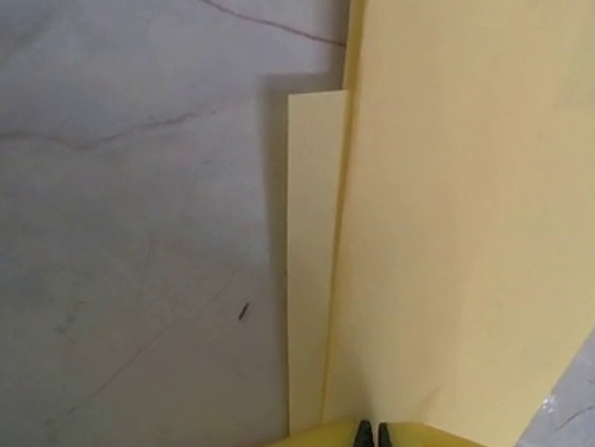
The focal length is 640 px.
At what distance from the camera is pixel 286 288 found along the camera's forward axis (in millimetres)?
81

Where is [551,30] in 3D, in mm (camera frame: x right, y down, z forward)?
(38, -29, 91)

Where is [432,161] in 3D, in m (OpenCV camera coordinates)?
(0.018, -0.008, 0.085)

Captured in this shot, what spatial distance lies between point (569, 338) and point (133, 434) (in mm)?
78

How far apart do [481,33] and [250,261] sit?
0.043m

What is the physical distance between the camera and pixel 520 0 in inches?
3.39

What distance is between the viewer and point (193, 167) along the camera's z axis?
2.79 inches

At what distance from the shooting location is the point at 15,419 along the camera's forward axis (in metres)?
0.068

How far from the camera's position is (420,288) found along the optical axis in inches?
3.54

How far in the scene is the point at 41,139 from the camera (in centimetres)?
6.3

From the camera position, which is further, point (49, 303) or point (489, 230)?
point (489, 230)

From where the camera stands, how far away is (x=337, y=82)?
0.252 feet

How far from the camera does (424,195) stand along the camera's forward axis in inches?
3.38

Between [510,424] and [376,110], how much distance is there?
2.57 inches

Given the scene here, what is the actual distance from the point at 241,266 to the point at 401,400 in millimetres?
35

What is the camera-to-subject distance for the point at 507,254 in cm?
9.8

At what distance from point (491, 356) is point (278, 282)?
0.043 m

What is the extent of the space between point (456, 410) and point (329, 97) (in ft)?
0.183

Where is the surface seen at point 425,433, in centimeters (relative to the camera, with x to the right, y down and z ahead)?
(1.7, 2.7, 8.2)

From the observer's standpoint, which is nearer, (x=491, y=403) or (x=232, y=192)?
(x=232, y=192)
